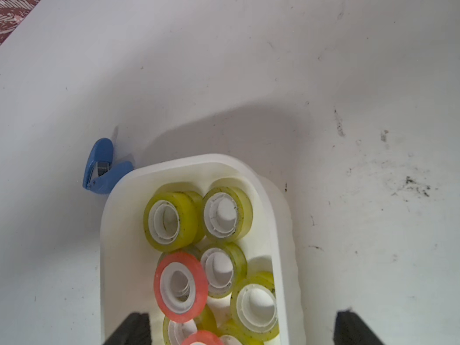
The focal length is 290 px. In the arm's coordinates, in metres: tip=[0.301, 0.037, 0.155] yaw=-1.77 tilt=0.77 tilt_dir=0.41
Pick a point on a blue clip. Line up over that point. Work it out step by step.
Blue clip: pixel (101, 167)
Going straight down, the gripper lands at: (332, 258)
Error right in the image ≈ -0.256 m
Error up in the image ≈ 0.076 m
Image right, in the arm's axes = (cos(yaw), sin(yaw)) = (cos(-1.77), sin(-1.77)) = (-0.198, -0.980)
Image up, in the arm's axes = (-sin(yaw), cos(yaw)) = (0.980, -0.198)
Move = error right × image right + error up × image up = -0.256 × (-0.198, -0.980) + 0.076 × (0.980, -0.198) = (0.125, 0.236) m
New position = tip + move = (0.301, 0.037) + (0.125, 0.236) = (0.426, 0.273) m
Length of the move = √(0.125² + 0.236²) = 0.267 m
Lined up before the move (within 0.02 m)? 0.267 ≥ 0.02, so no
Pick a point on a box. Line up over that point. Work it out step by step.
Box: pixel (127, 246)
Going straight down, the gripper lands at: (332, 258)
Error right in the image ≈ -0.171 m
Error up in the image ≈ 0.001 m
Image right, in the arm's axes = (cos(yaw), sin(yaw)) = (cos(-1.77), sin(-1.77)) = (-0.198, -0.980)
Image up, in the arm's axes = (-sin(yaw), cos(yaw)) = (0.980, -0.198)
Move = error right × image right + error up × image up = -0.171 × (-0.198, -0.980) + 0.001 × (0.980, -0.198) = (0.035, 0.167) m
New position = tip + move = (0.301, 0.037) + (0.035, 0.167) = (0.336, 0.204) m
Length of the move = √(0.035² + 0.167²) = 0.171 m
Lined up before the move (within 0.02 m)? 0.171 ≥ 0.02, so no
